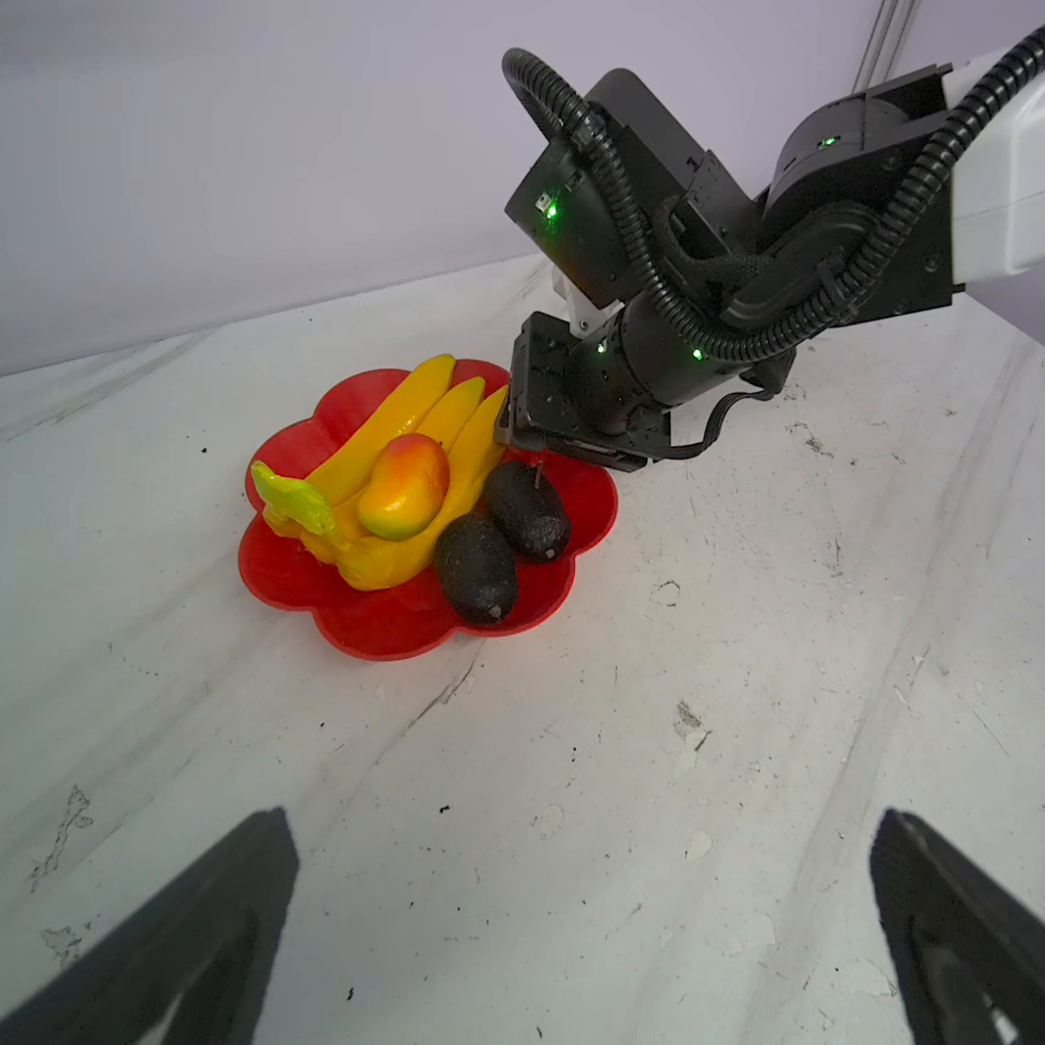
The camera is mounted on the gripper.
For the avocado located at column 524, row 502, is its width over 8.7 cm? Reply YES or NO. NO
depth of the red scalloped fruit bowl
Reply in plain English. Close to 37.1 cm.
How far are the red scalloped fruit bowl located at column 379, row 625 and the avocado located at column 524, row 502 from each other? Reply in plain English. Around 11.8 cm.
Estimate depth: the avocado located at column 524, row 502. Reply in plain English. Roughly 39.6 cm.
